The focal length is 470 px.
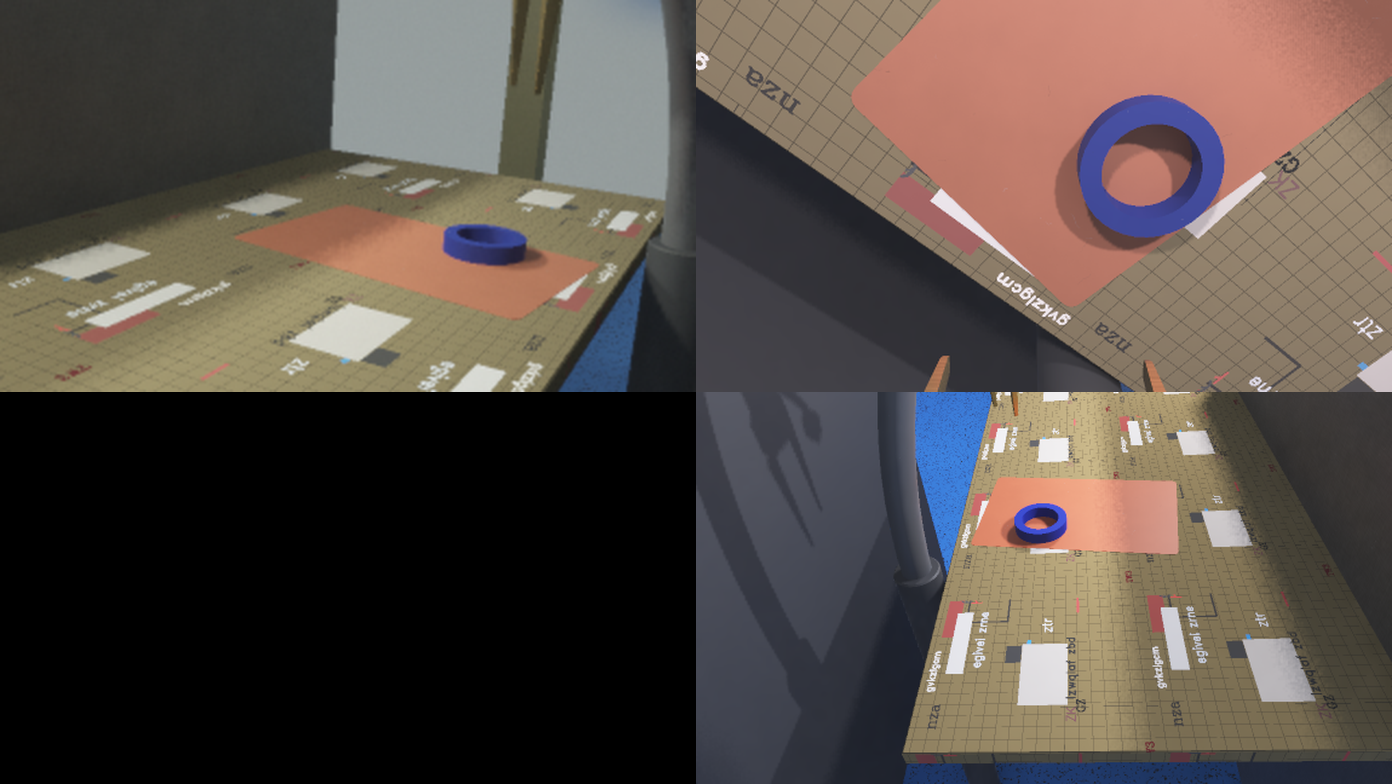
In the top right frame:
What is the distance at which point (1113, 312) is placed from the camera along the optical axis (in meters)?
0.431

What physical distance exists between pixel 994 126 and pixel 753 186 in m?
0.643

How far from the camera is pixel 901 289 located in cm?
87.8

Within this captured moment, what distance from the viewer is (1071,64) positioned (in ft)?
1.124

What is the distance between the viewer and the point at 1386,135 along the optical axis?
0.371 metres

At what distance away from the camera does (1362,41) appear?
0.342 m

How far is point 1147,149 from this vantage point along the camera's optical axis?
370 millimetres

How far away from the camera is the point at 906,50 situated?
33.5 cm

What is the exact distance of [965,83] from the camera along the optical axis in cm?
34.5

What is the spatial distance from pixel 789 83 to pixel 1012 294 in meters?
0.248

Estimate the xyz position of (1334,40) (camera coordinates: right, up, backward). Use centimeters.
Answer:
(21.2, 11.3, -34.1)

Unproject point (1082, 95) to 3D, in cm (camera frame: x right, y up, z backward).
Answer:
(2.9, 7.7, -35.1)

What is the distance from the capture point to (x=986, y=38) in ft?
1.094

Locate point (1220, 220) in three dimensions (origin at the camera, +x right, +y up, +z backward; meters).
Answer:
(0.149, -0.021, -0.397)

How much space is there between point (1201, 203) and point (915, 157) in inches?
8.91
